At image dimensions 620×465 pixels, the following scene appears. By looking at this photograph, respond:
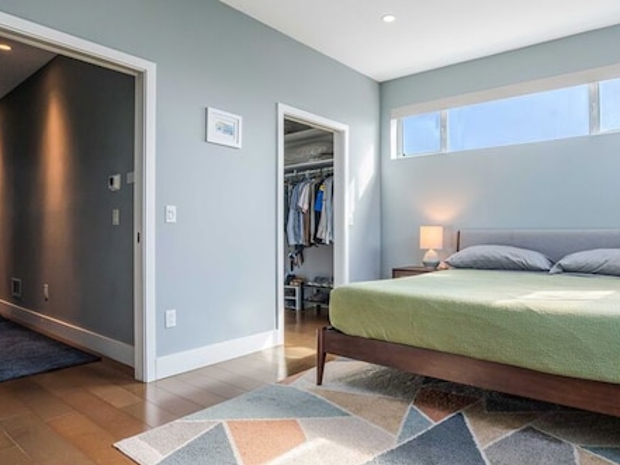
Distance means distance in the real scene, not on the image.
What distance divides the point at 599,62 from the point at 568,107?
1.39 ft

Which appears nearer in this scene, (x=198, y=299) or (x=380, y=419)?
(x=380, y=419)

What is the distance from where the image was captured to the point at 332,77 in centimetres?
428

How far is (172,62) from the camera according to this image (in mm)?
3025

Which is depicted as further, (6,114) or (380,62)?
(6,114)

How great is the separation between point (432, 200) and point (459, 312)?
8.69 feet

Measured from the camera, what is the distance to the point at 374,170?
16.0 feet

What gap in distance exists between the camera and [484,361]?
194cm

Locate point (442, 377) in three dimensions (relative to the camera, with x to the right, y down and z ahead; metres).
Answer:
(0.68, 0.74, 2.09)

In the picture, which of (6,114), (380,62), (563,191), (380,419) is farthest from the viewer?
(6,114)

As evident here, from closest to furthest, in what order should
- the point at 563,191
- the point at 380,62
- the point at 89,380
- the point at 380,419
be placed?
the point at 380,419 < the point at 89,380 < the point at 563,191 < the point at 380,62

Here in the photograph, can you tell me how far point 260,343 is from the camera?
3564 millimetres

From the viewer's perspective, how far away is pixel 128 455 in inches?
74.3

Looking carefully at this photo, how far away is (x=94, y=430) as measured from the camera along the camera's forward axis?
2169mm

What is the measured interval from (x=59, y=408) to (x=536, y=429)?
8.18 feet

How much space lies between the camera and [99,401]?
2554mm

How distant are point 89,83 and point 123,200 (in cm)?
118

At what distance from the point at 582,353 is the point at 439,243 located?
102 inches

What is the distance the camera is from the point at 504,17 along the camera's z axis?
10.6 feet

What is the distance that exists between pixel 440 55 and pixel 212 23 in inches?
85.9

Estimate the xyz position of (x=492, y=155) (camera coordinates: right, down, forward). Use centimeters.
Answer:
(183, -77, 400)

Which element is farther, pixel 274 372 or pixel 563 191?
pixel 563 191

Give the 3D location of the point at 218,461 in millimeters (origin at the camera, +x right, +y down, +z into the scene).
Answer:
(-364, 941, 1791)
